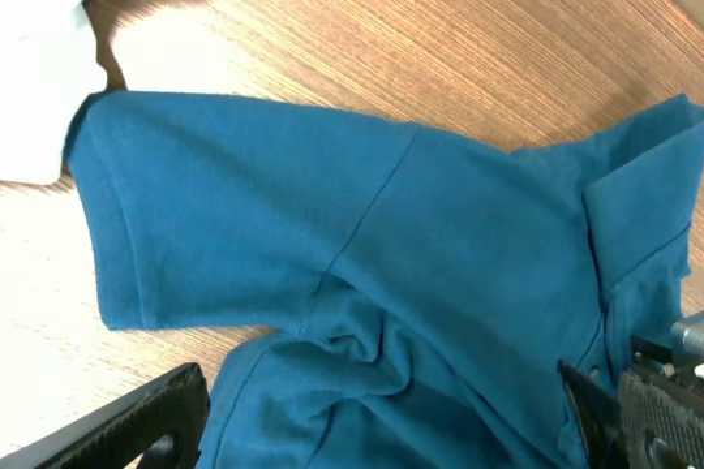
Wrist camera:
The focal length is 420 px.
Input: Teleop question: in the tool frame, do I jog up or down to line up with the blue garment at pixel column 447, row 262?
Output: down
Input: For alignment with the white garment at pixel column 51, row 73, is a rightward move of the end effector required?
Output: No
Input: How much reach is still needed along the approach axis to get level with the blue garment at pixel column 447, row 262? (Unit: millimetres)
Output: 176
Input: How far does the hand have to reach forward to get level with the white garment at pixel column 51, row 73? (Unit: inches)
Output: 6.7
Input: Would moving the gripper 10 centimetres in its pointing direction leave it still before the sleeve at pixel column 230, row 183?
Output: Yes
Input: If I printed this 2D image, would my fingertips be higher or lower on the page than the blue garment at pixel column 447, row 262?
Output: Lower
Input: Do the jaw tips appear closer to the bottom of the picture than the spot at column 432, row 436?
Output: No
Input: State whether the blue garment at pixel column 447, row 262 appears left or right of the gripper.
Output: right
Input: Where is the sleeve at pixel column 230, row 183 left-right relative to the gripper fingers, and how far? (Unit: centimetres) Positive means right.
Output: -10.6
